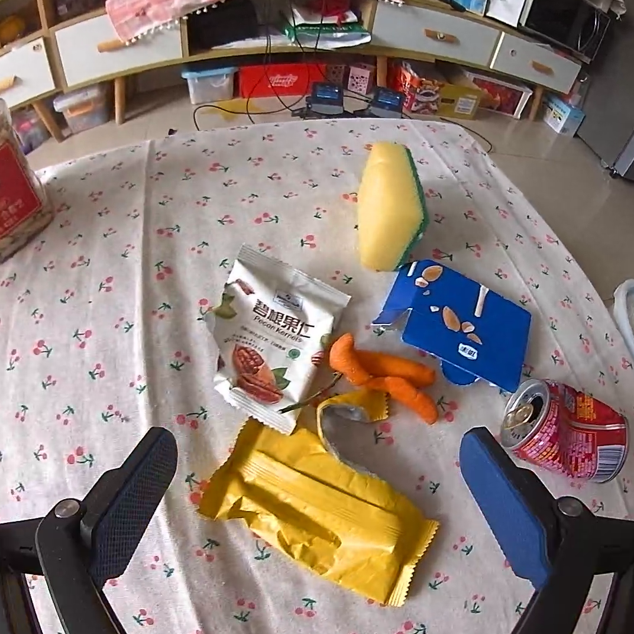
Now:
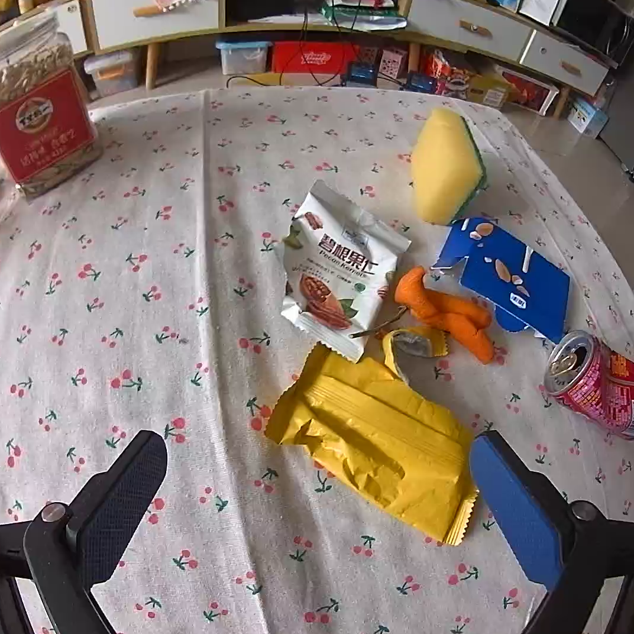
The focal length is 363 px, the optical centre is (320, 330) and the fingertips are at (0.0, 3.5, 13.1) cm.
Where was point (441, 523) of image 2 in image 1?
[381, 588]
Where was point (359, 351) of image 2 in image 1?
[291, 424]
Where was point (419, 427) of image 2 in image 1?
[350, 501]
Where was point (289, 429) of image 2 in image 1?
[223, 505]
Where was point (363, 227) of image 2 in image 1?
[297, 288]
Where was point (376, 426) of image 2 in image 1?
[306, 501]
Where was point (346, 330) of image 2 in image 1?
[276, 404]
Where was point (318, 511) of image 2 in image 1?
[259, 576]
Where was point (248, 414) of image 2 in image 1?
[187, 489]
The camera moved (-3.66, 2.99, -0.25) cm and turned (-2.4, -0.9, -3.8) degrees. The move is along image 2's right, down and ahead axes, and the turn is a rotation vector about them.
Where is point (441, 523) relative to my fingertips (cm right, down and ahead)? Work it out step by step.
Match in image 1: (381, 588)
Lens distortion: too large to triangulate
Depth by eye: about 15.8 cm
Right of the camera: about 6.1 cm
Down from the camera: about 9.8 cm
Offset = (right, down, depth) - fingertips = (6.1, 9.8, 15.8) - (0.0, 3.5, 13.1) = (6.1, 6.3, 2.7) cm
Between the fingers? no
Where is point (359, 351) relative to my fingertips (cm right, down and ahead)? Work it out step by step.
Match in image 1: (291, 424)
Lens distortion: small
Corrected for the turn = (291, 424) rotated by (2.4, 0.9, 3.8) degrees = (291, 406)
Shift in x = 291 - 359 = -68 px
Pixels from centre = 291 - 320 = -29 px
Depth = (focal length * move right - pixels from centre * move ahead) / shift = (363 * (-3.66) - (-29) * (-0.25)) / (-68) = (-1328.58 - 7.25) / (-68) = -1335.83 / (-68) = 19.6 cm
Right of the camera = (x - centre x) * depth / focal length = (359 - 320) * 19.6 / 363 = 2.1 cm
Down from the camera = (y - centre y) * depth / focal length = (351 - 330) * 19.6 / 363 = 1.1 cm
Offset = (right, down, depth) - fingertips = (2.1, 1.1, 19.6) - (0.0, 3.5, 13.1) = (2.1, -2.4, 6.5) cm
Between the fingers? no
